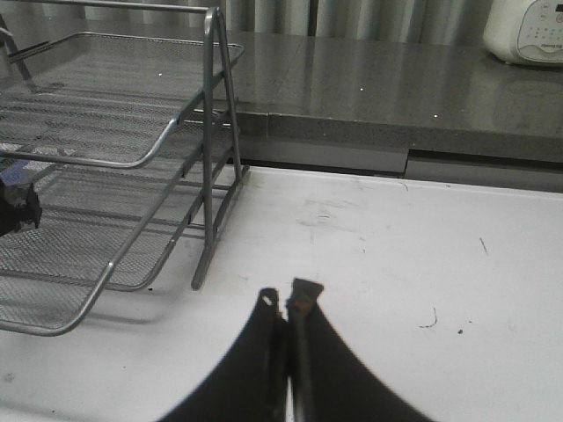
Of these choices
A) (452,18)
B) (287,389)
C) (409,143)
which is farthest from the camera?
(452,18)

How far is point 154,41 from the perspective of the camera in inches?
25.88

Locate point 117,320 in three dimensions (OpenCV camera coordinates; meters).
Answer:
(-0.159, 0.118, 0.428)

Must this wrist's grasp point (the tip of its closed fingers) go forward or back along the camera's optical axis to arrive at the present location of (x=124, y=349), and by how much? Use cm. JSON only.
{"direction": "forward", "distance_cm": 28.4}

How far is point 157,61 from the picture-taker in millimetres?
651

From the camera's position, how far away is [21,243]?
517 mm

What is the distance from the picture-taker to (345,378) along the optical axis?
0.072 metres

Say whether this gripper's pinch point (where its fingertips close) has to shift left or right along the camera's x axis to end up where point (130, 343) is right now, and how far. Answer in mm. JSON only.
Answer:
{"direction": "left", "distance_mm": 141}

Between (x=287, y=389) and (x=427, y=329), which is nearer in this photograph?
(x=287, y=389)

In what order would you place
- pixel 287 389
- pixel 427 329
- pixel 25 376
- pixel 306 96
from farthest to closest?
pixel 306 96 > pixel 427 329 > pixel 25 376 > pixel 287 389

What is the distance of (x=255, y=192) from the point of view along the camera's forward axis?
648 millimetres

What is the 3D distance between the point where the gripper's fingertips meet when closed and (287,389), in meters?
0.019

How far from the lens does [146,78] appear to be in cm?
58.7

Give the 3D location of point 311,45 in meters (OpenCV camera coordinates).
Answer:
(0.081, -0.381, 1.065)

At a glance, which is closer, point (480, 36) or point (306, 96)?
point (306, 96)

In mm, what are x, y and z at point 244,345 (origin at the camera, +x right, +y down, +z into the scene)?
(-7, 28, 83)

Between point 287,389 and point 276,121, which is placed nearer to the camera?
point 287,389

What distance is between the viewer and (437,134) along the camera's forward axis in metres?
0.644

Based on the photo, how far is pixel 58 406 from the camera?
35.0 cm

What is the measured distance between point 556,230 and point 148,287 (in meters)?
0.534

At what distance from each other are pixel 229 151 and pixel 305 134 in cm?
13.3

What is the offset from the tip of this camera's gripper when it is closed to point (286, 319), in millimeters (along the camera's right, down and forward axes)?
(-1, -6, -22)

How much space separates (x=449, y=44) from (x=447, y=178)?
570mm

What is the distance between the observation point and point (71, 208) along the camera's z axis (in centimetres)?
57.1

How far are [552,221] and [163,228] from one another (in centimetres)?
53.2

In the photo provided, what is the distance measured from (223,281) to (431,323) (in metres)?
0.222

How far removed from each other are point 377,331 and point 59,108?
41.8 centimetres
